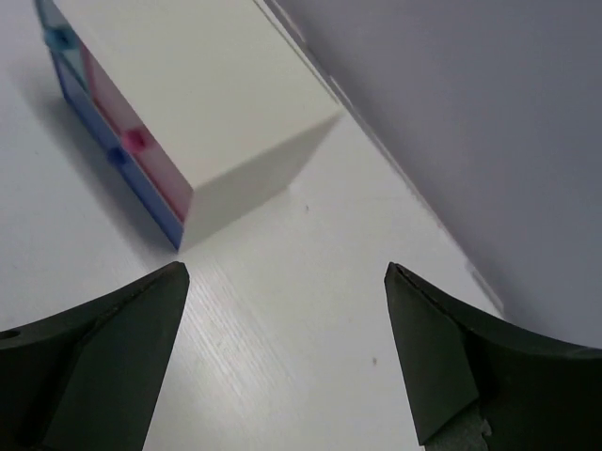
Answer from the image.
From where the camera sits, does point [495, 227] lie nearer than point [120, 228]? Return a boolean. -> false
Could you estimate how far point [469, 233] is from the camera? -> approximately 0.559 meters
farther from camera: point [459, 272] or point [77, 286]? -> point [459, 272]
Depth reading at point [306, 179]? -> approximately 0.502 meters
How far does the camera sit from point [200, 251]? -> approximately 0.413 meters
